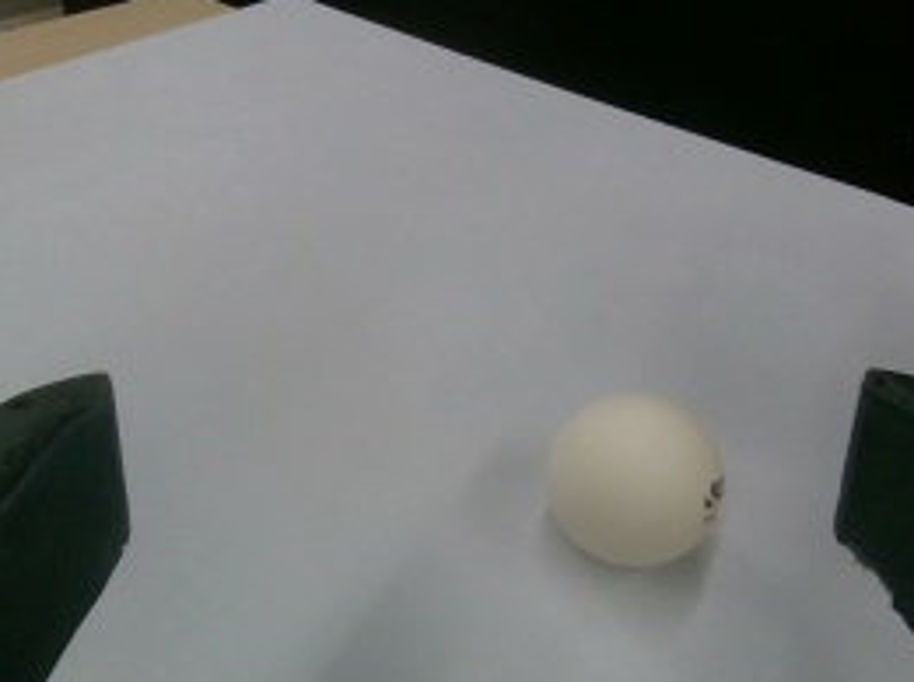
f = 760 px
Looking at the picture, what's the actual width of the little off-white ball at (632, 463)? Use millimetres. Close to 36 mm.
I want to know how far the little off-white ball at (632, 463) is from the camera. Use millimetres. Depth: 164 mm.
